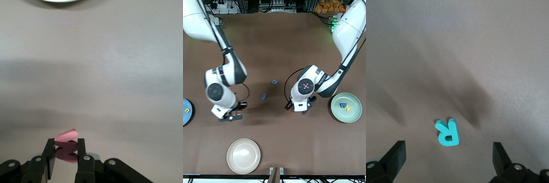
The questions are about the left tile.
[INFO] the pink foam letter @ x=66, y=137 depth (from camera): 14.8 cm.
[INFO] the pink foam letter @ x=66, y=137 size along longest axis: 2.4 cm.
